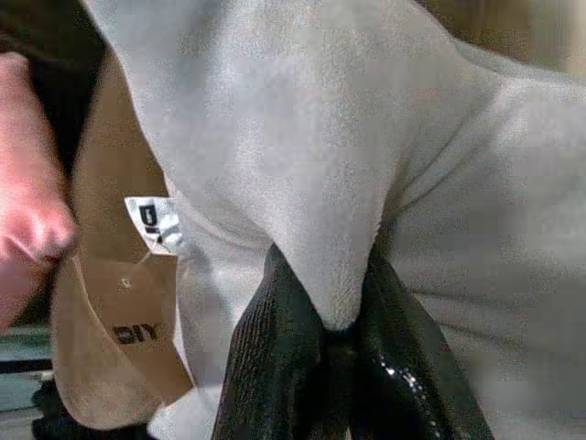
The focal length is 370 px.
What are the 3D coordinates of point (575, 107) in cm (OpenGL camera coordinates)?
(7.9, 3.0, -10.2)

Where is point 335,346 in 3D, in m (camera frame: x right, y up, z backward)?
(0.008, -0.023, -0.064)

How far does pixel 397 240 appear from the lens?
100 millimetres

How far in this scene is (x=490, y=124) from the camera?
0.10 meters

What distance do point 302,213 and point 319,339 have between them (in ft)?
0.07

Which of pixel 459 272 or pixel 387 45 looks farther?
pixel 459 272

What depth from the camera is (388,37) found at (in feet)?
0.24

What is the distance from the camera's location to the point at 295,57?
2.63 inches

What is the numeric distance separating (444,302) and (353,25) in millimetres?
73

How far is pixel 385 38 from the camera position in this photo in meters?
0.07

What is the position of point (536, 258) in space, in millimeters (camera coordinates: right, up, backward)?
(63, -11, -94)

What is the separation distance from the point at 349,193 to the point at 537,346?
0.235 feet

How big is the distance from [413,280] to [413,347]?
0.139 ft

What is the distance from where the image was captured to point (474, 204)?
0.10 meters

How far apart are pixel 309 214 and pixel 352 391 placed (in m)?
0.03

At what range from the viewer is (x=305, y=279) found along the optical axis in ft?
0.21

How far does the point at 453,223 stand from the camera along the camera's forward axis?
0.10 m

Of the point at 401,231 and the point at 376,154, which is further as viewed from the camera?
the point at 401,231

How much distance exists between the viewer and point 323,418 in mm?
66

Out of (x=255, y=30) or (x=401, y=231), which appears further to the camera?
(x=401, y=231)
